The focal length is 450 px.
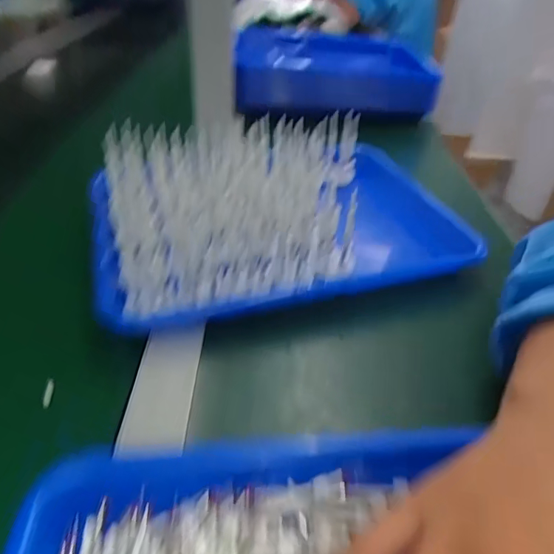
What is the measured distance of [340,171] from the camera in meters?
0.51

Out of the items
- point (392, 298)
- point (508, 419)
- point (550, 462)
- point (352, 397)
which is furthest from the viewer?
point (392, 298)

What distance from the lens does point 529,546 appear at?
0.16 metres

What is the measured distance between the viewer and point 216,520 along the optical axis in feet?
0.71

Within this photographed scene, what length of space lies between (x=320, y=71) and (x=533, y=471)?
62.7cm

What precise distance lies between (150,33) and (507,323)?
1.41 m

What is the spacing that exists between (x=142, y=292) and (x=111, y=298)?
21mm

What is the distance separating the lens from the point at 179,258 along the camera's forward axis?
389 mm

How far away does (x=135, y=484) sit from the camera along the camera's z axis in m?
0.23

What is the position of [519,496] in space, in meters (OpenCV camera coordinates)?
(0.094, 0.086, 0.175)

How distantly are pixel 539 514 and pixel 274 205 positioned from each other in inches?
13.27

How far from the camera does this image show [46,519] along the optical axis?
0.21 m

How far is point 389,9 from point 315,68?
3.246 ft

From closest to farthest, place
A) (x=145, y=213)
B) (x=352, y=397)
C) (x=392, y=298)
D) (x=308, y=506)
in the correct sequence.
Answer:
(x=308, y=506), (x=352, y=397), (x=392, y=298), (x=145, y=213)

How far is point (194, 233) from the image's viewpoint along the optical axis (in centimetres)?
41.1

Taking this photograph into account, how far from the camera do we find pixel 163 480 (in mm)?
229

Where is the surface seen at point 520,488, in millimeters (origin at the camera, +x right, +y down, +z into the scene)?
(97, 84, 179)

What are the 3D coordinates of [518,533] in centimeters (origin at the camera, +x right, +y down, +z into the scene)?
(8.6, 9.2, 16.1)

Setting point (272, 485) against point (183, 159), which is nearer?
point (272, 485)

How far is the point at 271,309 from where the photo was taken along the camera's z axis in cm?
35.2

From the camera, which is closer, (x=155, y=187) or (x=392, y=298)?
(x=392, y=298)

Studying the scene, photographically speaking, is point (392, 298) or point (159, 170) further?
point (159, 170)

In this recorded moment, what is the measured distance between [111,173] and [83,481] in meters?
0.29
